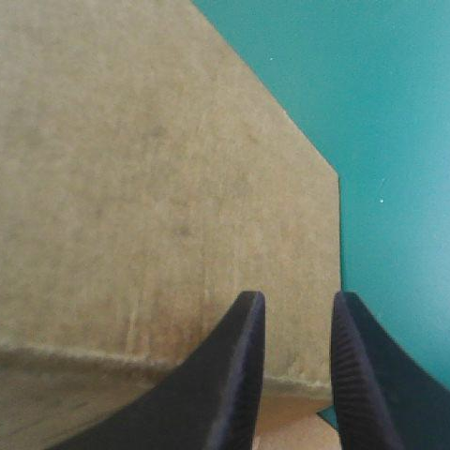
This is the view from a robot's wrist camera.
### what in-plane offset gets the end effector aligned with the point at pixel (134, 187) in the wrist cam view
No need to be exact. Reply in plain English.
Roughly 36 mm left and 40 mm up.

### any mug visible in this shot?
No, no mug visible.

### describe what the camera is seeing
Two dark gripper fingers are in front of a brown cardboard piece, possibly a box, with a plain teal surface behind it.

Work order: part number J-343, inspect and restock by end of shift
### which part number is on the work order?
The part number is J-343.

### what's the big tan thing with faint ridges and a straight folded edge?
Cardboard, possibly a box

